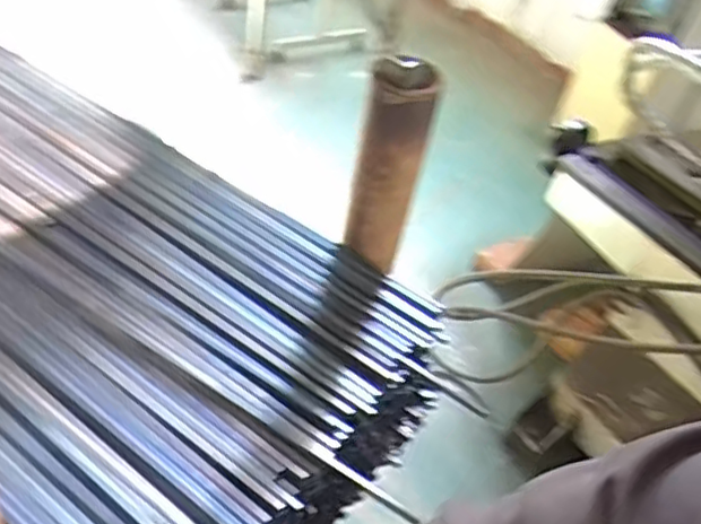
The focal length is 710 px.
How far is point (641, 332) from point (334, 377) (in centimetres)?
94.3

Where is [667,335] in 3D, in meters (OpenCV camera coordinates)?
(0.656, 0.153, 1.460)

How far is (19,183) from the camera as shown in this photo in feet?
3.229

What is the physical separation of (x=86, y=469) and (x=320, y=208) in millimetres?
1343

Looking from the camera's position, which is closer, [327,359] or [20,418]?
[20,418]

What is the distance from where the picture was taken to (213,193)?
3.319ft

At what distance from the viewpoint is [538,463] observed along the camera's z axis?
1631 millimetres

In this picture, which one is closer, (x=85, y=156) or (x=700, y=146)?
(x=85, y=156)

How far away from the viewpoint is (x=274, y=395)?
2.534ft

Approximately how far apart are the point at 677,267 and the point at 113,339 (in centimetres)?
113.8

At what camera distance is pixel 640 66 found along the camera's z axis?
1767 millimetres

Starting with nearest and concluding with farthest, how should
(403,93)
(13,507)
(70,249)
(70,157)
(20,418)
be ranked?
(13,507) < (20,418) < (403,93) < (70,249) < (70,157)

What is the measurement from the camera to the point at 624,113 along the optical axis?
2.019 meters

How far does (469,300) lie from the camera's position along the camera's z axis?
79.61 inches

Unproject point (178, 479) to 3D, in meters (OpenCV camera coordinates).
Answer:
(-0.167, 0.211, 0.692)

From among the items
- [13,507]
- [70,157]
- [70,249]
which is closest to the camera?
[13,507]

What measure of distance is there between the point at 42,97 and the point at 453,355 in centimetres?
116.1

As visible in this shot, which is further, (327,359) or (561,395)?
(561,395)

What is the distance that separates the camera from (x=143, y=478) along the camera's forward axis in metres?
0.686

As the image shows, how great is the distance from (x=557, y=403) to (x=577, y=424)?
66 millimetres

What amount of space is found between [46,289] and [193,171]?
28.9cm

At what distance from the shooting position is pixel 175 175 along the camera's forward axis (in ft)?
3.397

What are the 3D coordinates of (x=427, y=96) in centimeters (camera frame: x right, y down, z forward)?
(8.7, -18.7, 79.4)
